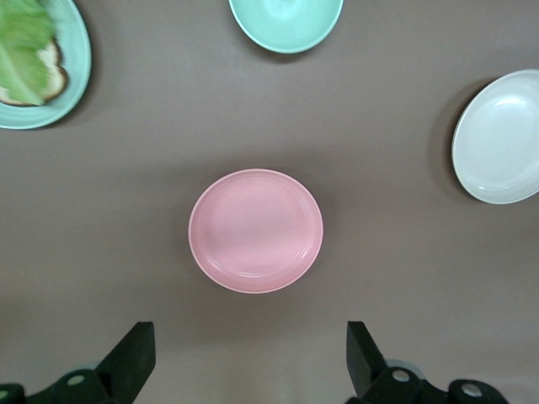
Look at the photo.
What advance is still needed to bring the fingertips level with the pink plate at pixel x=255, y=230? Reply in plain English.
The pink plate at pixel x=255, y=230 lies ahead of the gripper tips, along the gripper axis, by 34.3 cm.

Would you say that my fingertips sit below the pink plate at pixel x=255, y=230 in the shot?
Yes.

